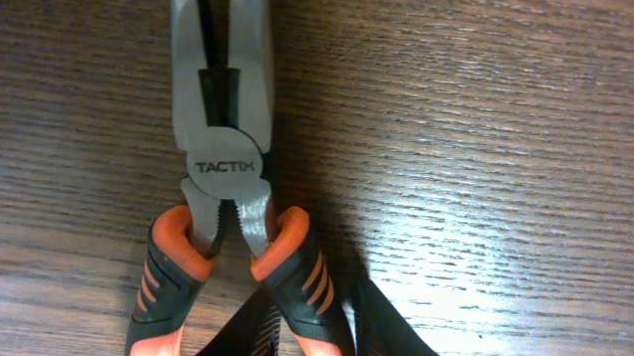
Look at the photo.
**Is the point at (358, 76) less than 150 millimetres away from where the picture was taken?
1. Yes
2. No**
1.

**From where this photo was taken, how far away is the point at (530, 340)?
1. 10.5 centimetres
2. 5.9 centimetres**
1.

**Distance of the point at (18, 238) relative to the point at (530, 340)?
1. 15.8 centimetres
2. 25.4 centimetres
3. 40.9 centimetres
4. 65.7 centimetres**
1.

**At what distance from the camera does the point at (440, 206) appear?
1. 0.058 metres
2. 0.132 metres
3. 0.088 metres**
3.

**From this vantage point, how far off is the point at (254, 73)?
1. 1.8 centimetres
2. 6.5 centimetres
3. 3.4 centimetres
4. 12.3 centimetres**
2.

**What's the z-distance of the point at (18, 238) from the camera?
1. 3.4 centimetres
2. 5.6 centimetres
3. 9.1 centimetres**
3.

